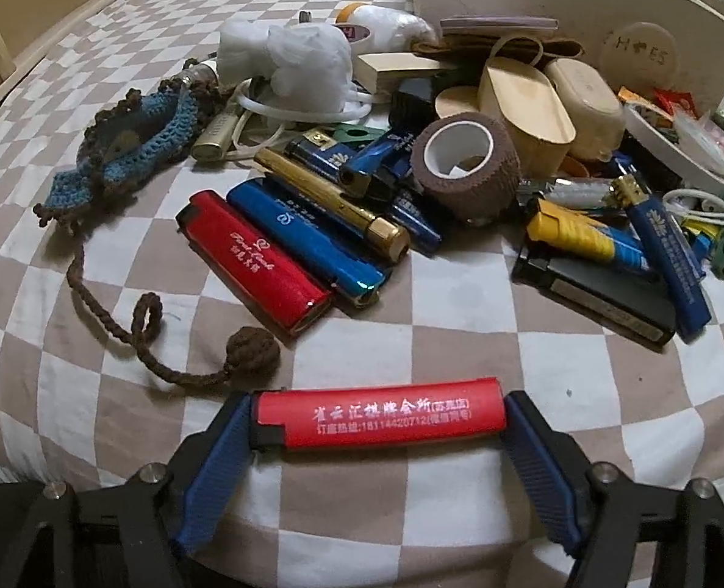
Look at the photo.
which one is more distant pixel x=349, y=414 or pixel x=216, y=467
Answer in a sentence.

Pixel x=349, y=414 is further.

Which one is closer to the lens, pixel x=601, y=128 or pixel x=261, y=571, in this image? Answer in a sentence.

Pixel x=261, y=571 is the nearer one.

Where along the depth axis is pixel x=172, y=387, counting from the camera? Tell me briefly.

115 millimeters, roughly.

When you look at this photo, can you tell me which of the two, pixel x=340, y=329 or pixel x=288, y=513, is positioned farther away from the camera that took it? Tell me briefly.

Farther: pixel x=340, y=329

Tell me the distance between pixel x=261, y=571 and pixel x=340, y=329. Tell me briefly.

approx 89 millimeters

